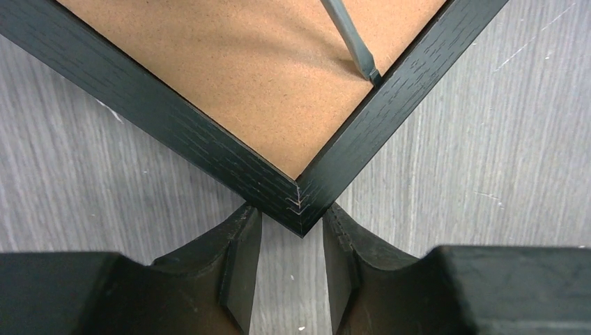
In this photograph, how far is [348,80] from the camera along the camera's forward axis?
122mm

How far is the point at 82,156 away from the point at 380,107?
0.429ft

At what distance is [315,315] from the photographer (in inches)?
6.96

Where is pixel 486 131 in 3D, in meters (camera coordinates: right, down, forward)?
(0.103, -0.020, 0.161)

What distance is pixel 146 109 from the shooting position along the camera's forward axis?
11.4 cm

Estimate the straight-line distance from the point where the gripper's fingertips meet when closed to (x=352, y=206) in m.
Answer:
0.035

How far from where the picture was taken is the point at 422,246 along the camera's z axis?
0.575 feet

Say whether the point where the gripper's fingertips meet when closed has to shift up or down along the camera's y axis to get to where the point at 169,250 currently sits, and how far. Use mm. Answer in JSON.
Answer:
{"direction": "down", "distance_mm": 23}

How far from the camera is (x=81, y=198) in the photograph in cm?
13.7

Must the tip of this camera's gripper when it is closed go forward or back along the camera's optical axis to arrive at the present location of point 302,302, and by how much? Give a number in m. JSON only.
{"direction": "forward", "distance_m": 0.024}

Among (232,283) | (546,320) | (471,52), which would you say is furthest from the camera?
(471,52)

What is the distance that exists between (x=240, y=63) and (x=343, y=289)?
0.288 feet

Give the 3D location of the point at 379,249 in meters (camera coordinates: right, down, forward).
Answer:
(0.023, 0.022, 0.083)

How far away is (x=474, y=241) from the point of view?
180mm

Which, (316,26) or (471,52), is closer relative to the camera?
(316,26)

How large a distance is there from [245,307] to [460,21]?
0.452ft

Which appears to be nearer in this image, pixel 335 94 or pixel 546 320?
pixel 546 320

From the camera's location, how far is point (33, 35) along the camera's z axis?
0.102 metres

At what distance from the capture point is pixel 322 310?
0.580 ft

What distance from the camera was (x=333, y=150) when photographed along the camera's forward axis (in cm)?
12.7

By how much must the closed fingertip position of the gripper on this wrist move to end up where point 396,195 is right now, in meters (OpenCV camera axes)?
(0.057, -0.004, 0.013)

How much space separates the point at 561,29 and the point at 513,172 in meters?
0.075

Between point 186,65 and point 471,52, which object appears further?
point 471,52

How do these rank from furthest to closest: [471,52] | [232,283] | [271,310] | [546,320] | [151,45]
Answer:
[271,310], [471,52], [151,45], [232,283], [546,320]

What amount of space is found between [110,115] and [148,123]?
2.8 centimetres

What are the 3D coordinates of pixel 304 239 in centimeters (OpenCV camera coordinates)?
(0.5, 3.8, 16.1)

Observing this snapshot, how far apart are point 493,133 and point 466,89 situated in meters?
0.031
